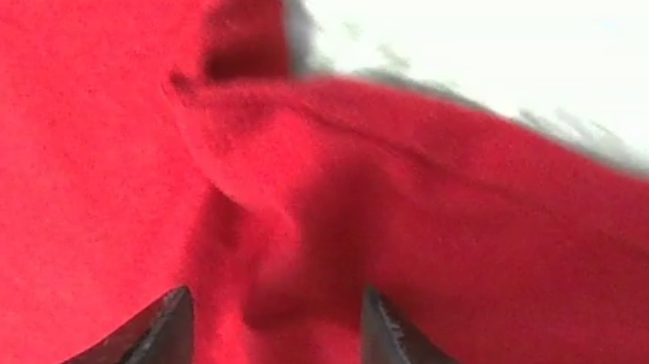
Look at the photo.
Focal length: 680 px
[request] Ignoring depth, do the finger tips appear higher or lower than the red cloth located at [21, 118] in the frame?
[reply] Lower
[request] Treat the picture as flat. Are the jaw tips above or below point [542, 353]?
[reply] Above
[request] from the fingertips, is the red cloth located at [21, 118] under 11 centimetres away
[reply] Yes
